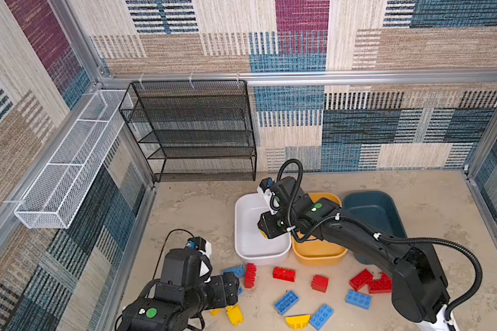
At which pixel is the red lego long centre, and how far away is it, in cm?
(278, 273), 95.2 cm
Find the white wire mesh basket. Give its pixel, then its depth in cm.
(103, 117), 91.2 cm
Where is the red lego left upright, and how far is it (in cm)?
(251, 269), 96.8 cm
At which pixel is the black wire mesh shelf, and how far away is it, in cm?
(186, 130), 112.2 cm
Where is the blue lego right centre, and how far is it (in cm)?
(356, 298), 91.3 cm
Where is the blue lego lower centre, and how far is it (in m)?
(323, 314), 0.887 m
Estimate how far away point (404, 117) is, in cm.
110.0
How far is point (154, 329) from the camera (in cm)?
49.0
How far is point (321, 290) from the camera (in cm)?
94.2
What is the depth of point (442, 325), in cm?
60.6
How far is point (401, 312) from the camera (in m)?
0.618
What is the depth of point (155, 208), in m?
1.145
